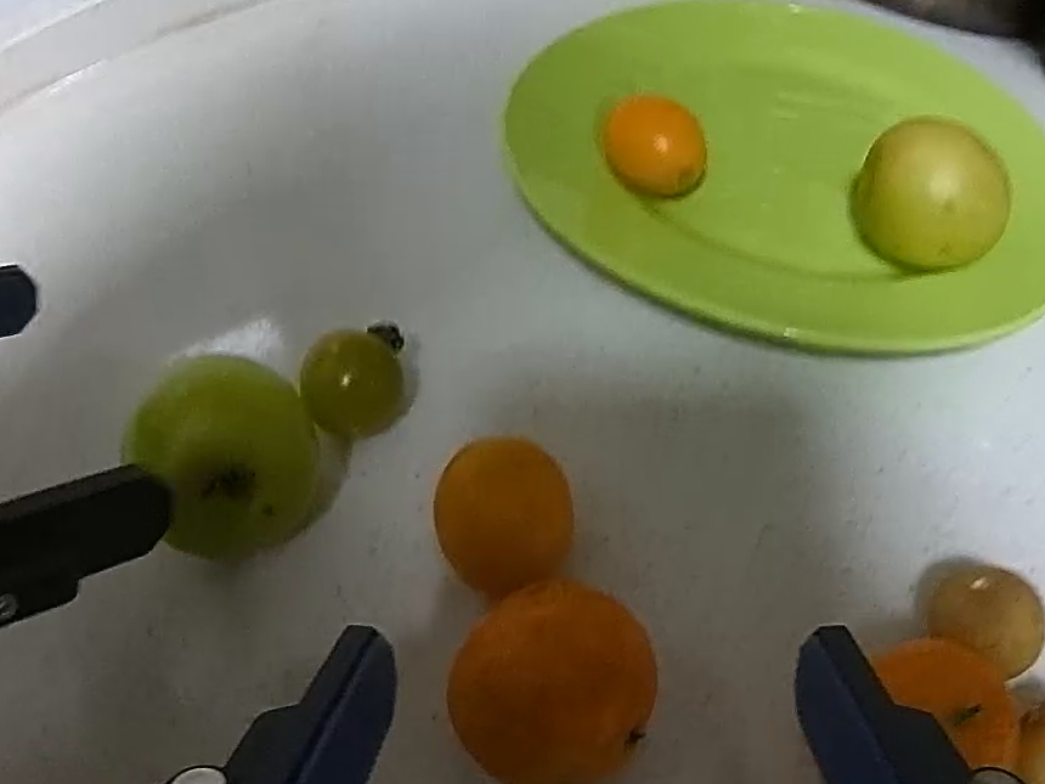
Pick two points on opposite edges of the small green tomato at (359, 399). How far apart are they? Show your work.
Physical span ~ 2.9 cm
Opposite edges: (345, 328), (367, 439)
Span in the image = sqrt((367 - 345)**2 + (439 - 328)**2) = 113 px
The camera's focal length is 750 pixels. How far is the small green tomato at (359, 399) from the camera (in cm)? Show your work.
Distance = focal length * physical span / span in the image = 750 * 2.9 / 113 = 19.2 cm
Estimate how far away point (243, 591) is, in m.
0.17
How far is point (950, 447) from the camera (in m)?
0.20
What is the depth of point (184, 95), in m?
0.32
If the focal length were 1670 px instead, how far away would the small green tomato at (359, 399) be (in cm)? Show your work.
Distance = focal length * physical span / span in the image = 1670 * 2.9 / 113 = 42.9 cm
